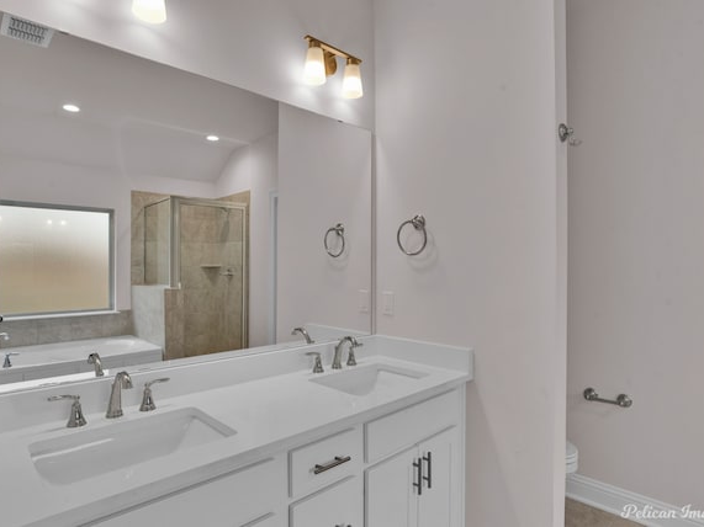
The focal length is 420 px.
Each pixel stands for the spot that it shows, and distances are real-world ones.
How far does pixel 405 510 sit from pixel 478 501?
47 centimetres

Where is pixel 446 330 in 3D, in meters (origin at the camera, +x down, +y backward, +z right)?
(0.30, -1.88, 0.42)

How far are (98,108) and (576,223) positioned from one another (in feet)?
7.67

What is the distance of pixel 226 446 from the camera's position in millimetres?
1035

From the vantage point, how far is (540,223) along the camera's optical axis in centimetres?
162

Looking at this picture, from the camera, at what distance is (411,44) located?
2.02 meters

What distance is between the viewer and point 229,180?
167 cm

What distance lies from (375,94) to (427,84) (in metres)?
0.31

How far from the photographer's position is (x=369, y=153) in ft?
7.03

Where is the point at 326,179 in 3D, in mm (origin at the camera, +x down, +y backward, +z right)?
(-412, -2050, -127)

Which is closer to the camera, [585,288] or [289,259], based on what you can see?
[289,259]

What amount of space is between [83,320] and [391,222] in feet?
4.46

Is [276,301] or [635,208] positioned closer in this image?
[276,301]

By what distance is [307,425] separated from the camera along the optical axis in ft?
3.89

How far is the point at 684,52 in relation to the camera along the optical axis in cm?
203

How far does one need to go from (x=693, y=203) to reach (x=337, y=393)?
1891 millimetres

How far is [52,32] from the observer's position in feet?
4.07

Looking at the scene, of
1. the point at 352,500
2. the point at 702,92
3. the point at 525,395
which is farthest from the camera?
the point at 702,92

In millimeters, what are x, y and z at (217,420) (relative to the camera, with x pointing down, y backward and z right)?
(456, -1217, -390)

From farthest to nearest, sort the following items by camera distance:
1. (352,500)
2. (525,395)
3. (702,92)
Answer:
(702,92)
(525,395)
(352,500)

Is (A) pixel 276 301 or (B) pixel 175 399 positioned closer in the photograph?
(B) pixel 175 399

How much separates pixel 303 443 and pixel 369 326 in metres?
1.01

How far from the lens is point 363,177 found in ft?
7.03
